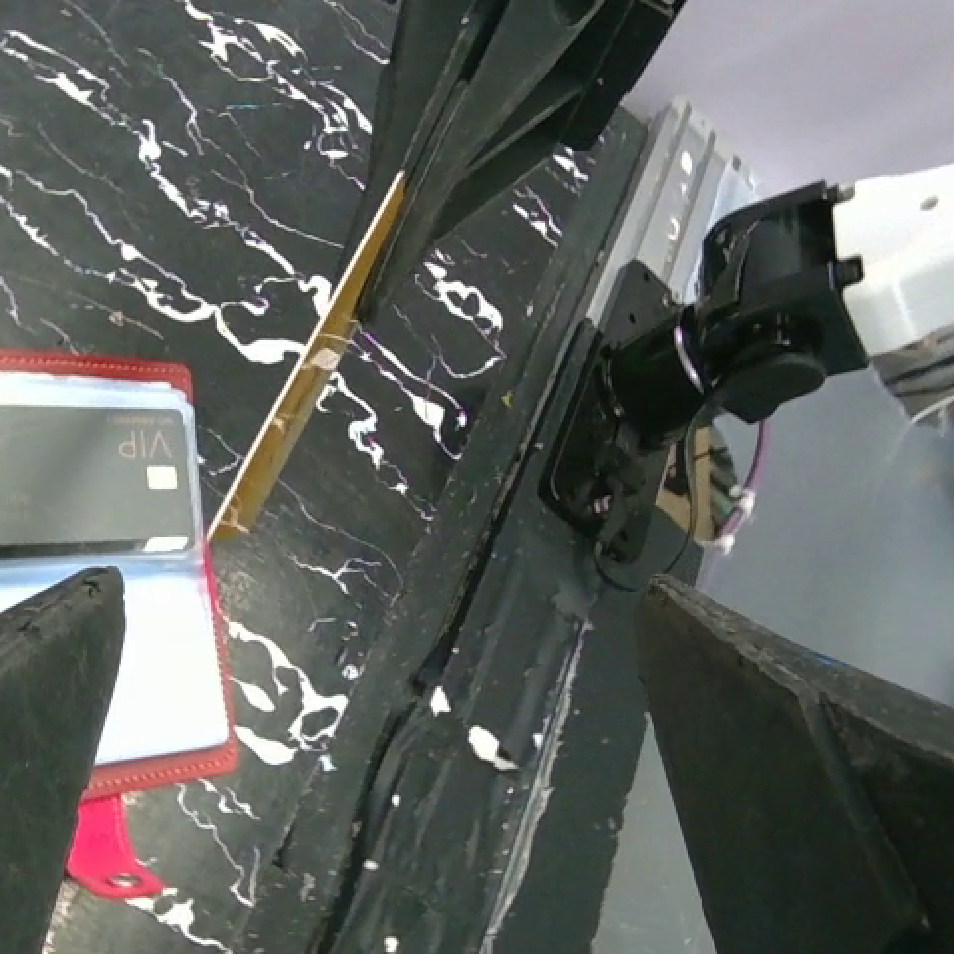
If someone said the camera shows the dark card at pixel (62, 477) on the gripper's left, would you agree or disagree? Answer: agree
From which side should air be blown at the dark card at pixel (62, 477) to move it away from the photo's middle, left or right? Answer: right
